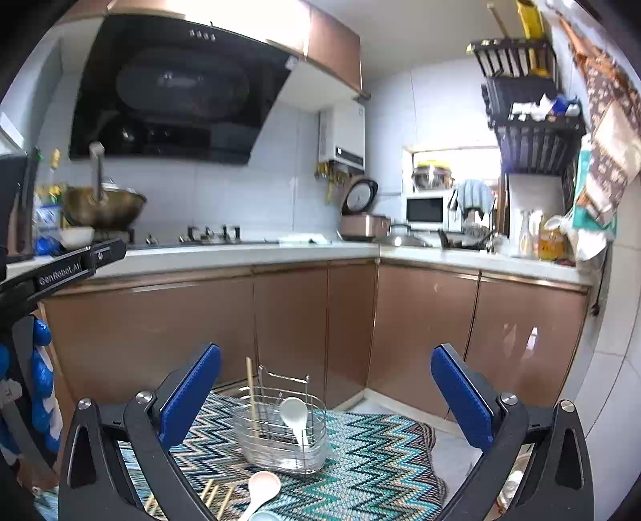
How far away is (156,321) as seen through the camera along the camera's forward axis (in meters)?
0.463

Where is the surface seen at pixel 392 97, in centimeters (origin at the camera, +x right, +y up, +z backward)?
(49.7, 132.0, -146.5)

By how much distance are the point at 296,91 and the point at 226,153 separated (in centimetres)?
54.1

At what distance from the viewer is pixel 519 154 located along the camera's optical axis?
0.778 metres

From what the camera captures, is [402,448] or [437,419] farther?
[437,419]

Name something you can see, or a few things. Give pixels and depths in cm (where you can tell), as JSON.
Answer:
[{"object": "wire utensil caddy", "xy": [282, 434]}, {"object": "zigzag mat", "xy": [372, 469], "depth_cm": 31.6}, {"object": "chopstick", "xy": [251, 391]}]

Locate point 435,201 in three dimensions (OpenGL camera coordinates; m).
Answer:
(0.660, 0.431, -1.344)

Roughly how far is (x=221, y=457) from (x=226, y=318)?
1.178 feet

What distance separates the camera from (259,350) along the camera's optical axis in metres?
0.688

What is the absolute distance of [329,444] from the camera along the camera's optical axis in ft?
1.258

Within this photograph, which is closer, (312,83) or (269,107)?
(269,107)

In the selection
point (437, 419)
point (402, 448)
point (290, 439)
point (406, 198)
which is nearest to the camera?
point (290, 439)

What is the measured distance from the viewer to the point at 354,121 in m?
1.464

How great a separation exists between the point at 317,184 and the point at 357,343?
999 millimetres

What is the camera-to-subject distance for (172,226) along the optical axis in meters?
0.935

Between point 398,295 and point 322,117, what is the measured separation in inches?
48.01

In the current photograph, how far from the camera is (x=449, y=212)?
4.199 feet

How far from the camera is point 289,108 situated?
1.262 meters
